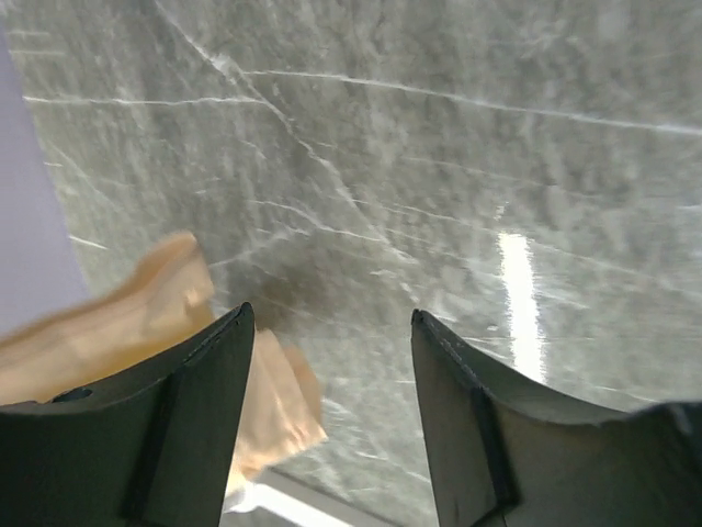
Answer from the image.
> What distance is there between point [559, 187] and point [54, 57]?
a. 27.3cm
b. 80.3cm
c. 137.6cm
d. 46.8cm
d.
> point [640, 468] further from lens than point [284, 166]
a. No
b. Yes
a.
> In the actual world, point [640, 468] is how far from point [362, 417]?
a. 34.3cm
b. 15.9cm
a.
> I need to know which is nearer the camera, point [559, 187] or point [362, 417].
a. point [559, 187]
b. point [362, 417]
a.
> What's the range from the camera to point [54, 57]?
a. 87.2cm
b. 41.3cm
b.
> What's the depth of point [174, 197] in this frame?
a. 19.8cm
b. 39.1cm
b.
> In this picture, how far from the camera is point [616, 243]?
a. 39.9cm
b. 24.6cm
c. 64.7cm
b.
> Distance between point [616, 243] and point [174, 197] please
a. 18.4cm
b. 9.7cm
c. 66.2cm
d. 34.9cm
d.
